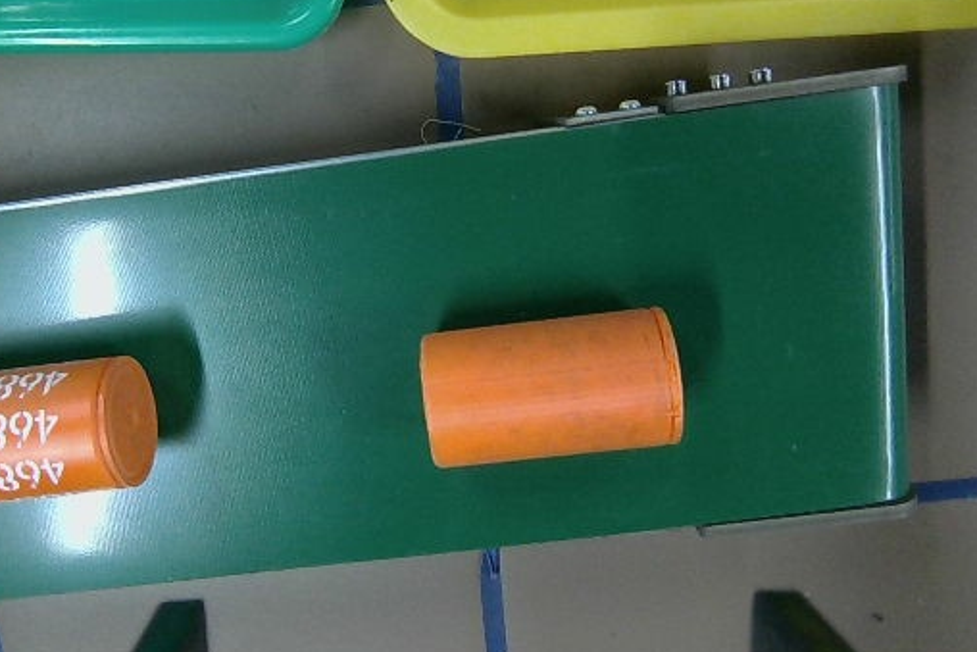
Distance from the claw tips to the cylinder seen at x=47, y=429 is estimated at 19.1 cm.
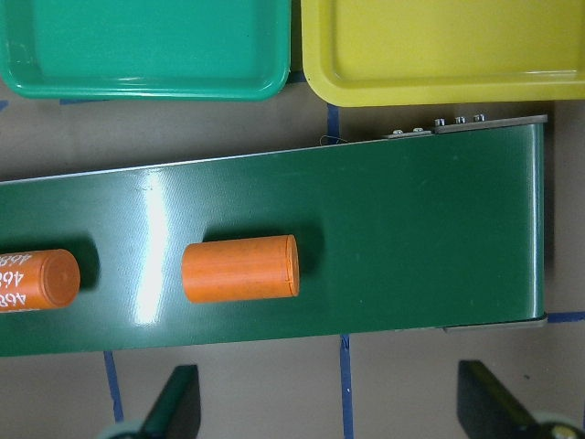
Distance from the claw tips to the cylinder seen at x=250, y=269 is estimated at 15.0 cm.
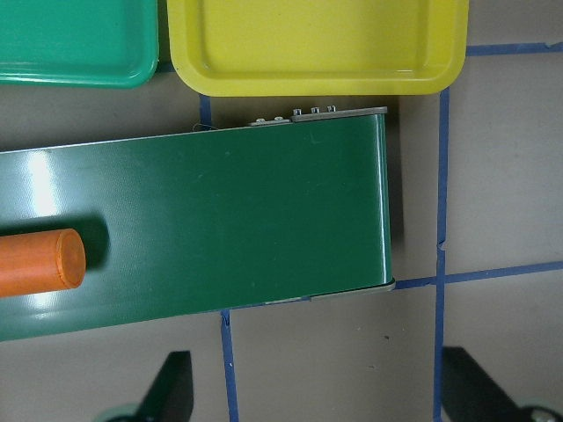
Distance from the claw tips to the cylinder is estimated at 22.9 cm.
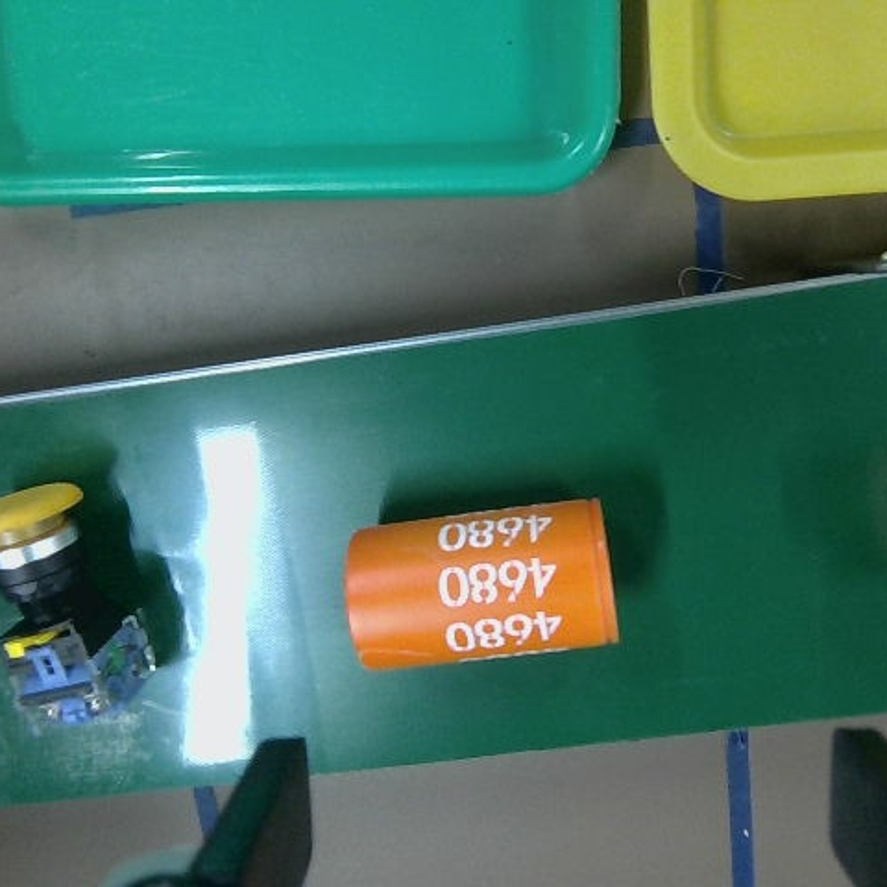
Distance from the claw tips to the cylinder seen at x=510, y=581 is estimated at 9.5 cm.
